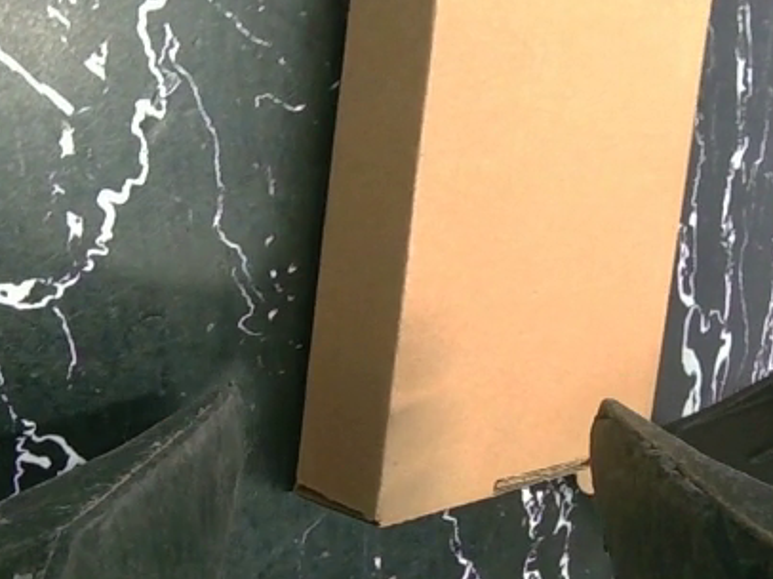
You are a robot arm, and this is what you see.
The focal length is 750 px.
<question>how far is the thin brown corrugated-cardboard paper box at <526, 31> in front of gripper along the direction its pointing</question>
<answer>Around 0.080 m.</answer>
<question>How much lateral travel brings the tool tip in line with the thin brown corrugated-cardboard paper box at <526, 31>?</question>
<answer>Right: 0.025 m.</answer>
